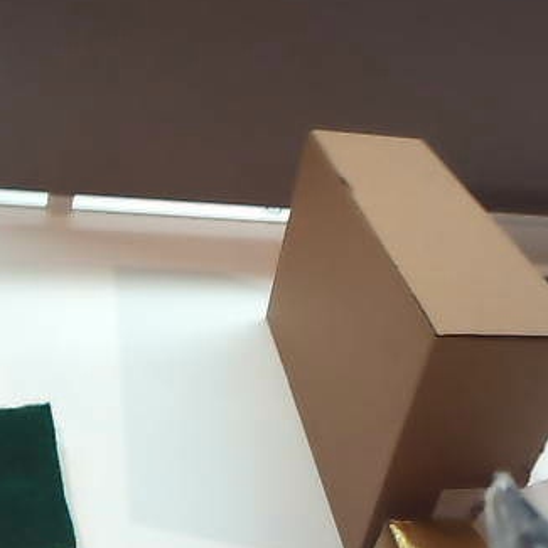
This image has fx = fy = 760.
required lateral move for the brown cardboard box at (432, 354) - right
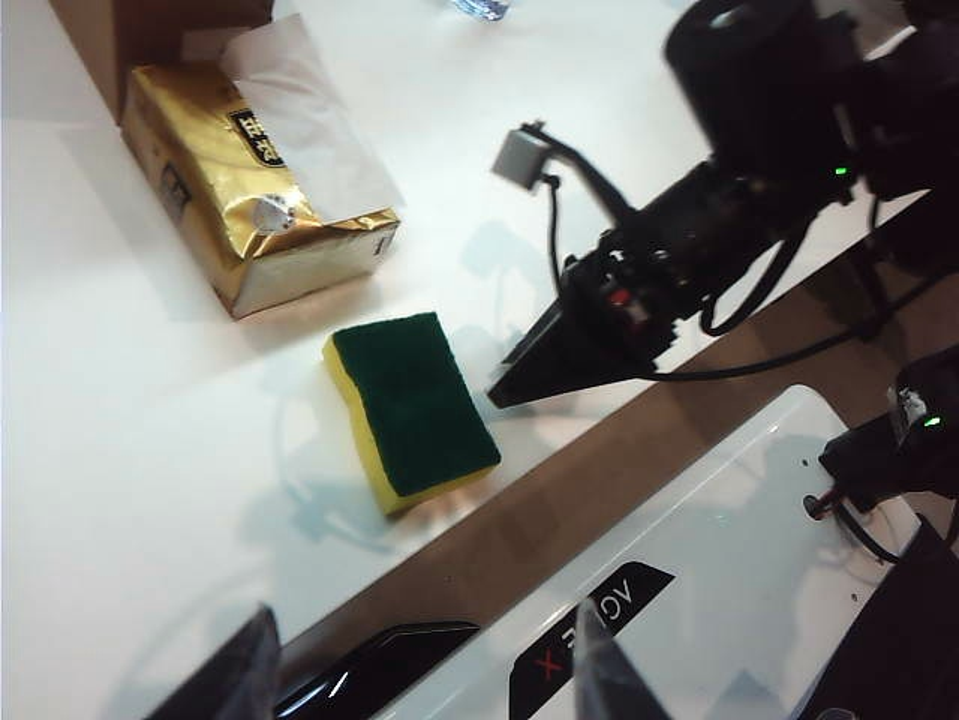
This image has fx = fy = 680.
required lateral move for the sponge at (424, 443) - left
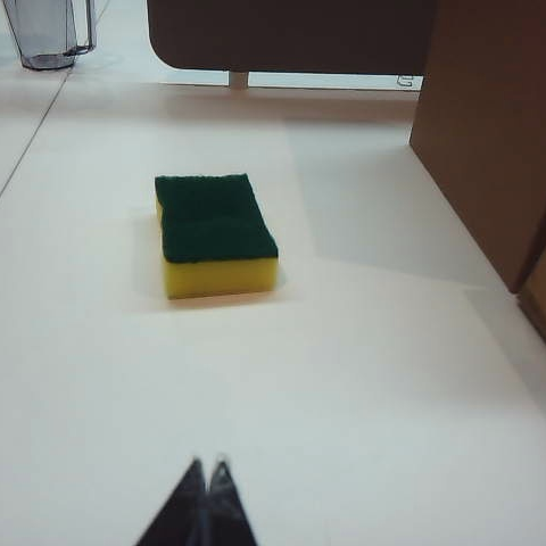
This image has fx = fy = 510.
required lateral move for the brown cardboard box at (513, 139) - right
